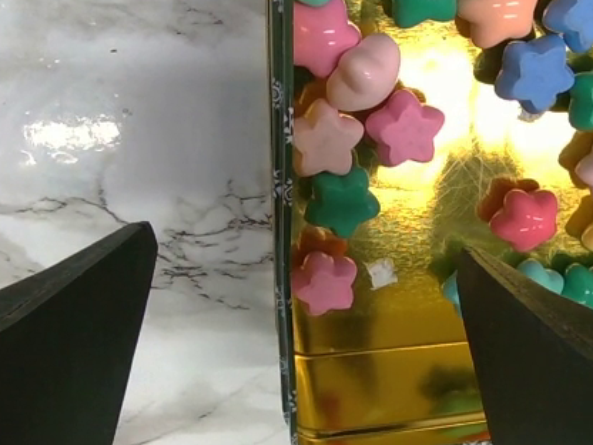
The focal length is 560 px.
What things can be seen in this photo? Glossy star-shaped pieces in several colours, a shiny gold tin with a dark patterned rim, a marble-patterned surface and two dark gripper fingers.
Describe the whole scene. A shiny gold-lined tin holding glossy, mostly star-shaped pieces in pink, peach, blue, green and other colours fills the right side. To its left is a white marble-patterned surface with grey veins and a bright reflection. Two dark gripper fingers reach in from the lower left and lower right.
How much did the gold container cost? Can't tell from a photo.
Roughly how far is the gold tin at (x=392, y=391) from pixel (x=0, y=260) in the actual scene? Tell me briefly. ~14.1 cm
